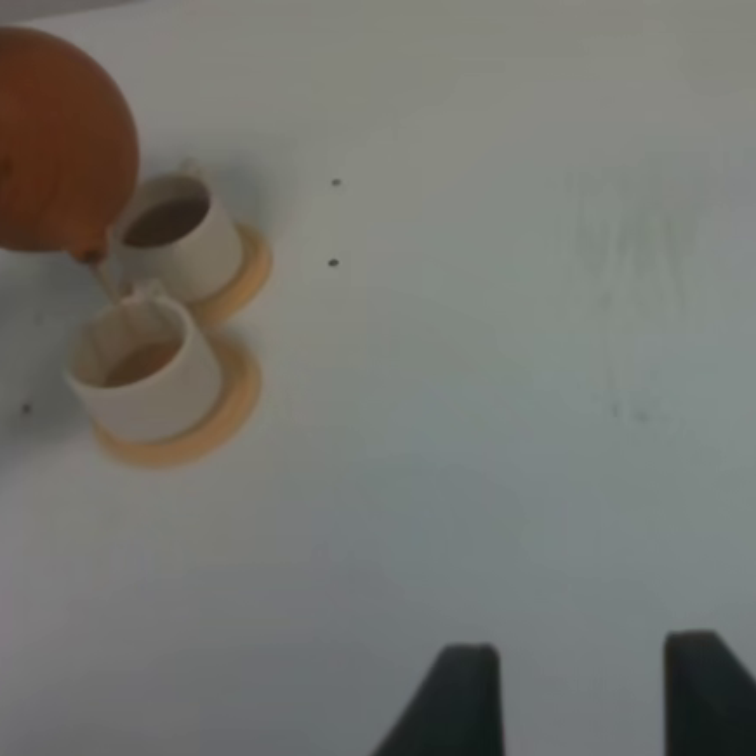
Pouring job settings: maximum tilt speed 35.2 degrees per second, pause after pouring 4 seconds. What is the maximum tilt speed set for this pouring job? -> The maximum tilt speed is 35.2 degrees per second.
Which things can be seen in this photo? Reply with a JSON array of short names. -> ["rounded brown pouring vessel", "white cup", "white cup", "round tan coaster", "round tan coaster", "pale tabletop", "dark gripper fingers"]
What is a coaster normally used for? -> Protecting a surface under a drink
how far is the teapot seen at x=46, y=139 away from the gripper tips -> Roughly 37.0 centimeters.
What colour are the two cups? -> The two cups are white.
